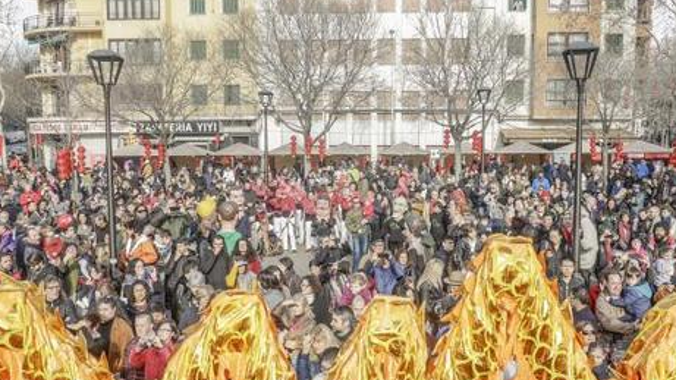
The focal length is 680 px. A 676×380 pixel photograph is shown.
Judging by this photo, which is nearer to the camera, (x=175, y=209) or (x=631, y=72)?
(x=175, y=209)

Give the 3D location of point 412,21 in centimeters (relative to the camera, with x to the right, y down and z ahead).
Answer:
(382, -861, 3465)

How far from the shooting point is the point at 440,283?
30.8 feet

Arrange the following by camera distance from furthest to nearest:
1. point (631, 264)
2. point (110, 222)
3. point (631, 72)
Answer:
point (631, 72) → point (110, 222) → point (631, 264)

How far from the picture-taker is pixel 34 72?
39450mm

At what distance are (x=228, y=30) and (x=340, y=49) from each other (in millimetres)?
8079

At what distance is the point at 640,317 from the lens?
27.2 ft

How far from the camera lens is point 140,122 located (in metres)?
32.8

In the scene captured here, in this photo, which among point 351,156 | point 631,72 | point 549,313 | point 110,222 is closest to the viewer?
point 549,313

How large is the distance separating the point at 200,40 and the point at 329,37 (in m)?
8.82

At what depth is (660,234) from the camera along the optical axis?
472 inches

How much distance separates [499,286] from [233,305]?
176 cm

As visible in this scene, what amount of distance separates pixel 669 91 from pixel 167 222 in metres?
19.8

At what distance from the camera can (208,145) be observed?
1361 inches

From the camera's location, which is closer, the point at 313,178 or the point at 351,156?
the point at 313,178

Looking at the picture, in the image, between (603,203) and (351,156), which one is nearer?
(603,203)

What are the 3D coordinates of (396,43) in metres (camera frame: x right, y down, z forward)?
(3.00, -7.50, 34.75)

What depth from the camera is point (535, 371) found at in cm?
461

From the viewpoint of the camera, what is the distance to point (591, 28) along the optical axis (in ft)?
108

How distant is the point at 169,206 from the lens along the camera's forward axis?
15.5m

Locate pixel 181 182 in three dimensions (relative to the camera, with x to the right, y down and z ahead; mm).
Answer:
(-5242, -259, 23047)

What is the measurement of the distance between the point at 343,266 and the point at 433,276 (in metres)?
1.29

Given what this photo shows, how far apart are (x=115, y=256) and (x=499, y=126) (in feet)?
90.2
